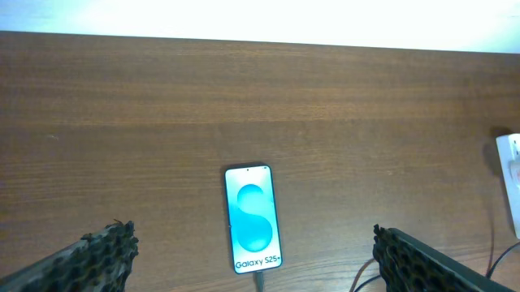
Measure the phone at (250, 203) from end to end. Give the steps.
Real size: about 15.6 cm
Endpoints: (246, 167), (258, 269)
Size in the image = sqrt((258 - 246)^2 + (269 - 167)^2) = 103 px
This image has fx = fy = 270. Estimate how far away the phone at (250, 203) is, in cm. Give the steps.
Distance from the camera = focal length * real size / size in the image = 270 * 15.6 / 103 = 40.9 cm
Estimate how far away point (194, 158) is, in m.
0.41
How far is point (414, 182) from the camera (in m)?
0.49
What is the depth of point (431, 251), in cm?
7.6
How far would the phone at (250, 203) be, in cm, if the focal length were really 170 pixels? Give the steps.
Distance from the camera = focal length * real size / size in the image = 170 * 15.6 / 103 = 25.7 cm
